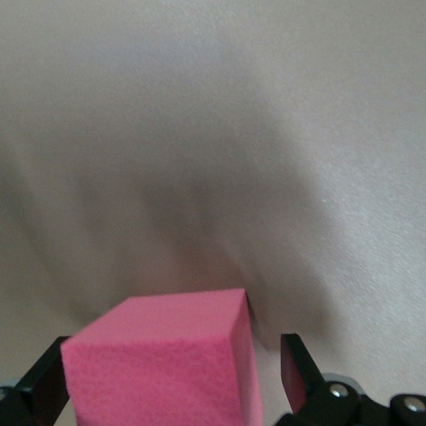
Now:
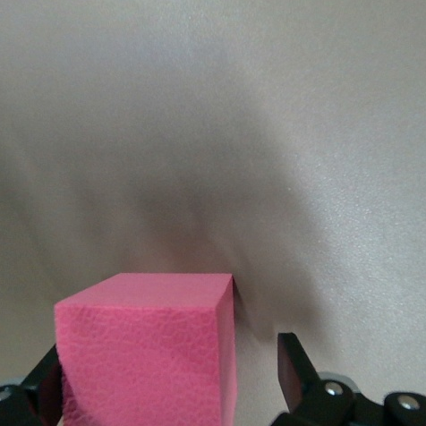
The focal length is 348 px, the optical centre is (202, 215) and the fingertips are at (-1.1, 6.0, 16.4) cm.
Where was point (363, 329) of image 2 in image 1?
[376, 330]
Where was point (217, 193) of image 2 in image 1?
[226, 196]
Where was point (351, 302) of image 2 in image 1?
[364, 304]
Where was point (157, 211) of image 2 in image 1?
[163, 215]
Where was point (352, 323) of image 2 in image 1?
[366, 327]
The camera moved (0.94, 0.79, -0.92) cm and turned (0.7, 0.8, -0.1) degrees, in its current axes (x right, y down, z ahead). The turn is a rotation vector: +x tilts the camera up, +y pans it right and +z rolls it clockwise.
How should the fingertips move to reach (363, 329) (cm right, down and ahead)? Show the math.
Same point in image 1: (376, 330)
Lens distortion: small
Without the rotation = (376, 330) rotated by (-0.7, -0.8, 0.1) degrees = (370, 334)
Parallax in x = 370 - 363 = 7 px, too small to triangulate
Depth ≈ 15.5 cm
Right of the camera ≈ 7.3 cm
Down from the camera ≈ 5.2 cm
From the fingertips = (right, down, depth) - fingertips = (7.3, 5.2, 15.5) - (-1.1, 6.0, 16.4) = (8.4, -0.8, -0.9) cm
Is that point where the fingertips would close? no
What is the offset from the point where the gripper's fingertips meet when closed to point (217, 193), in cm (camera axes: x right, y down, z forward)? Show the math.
Same point in image 1: (226, 196)
Lens distortion: small
Without the rotation = (226, 196) rotated by (-0.7, -0.8, 0.1) degrees = (221, 200)
Parallax in y = 200 - 193 = 7 px, too small to triangulate
Depth ≈ 16.7 cm
Right of the camera = (x - centre x) × depth / focal length = (217 - 202) × 16.7 / 348 = 0.7 cm
Down from the camera = (y - centre y) × depth / focal length = (193 - 215) × 16.7 / 348 = -1.1 cm
From the fingertips = (right, down, depth) - fingertips = (0.7, -1.1, 16.7) - (-1.1, 6.0, 16.4) = (1.8, -7.1, 0.3) cm
Is that point where the fingertips would close? no
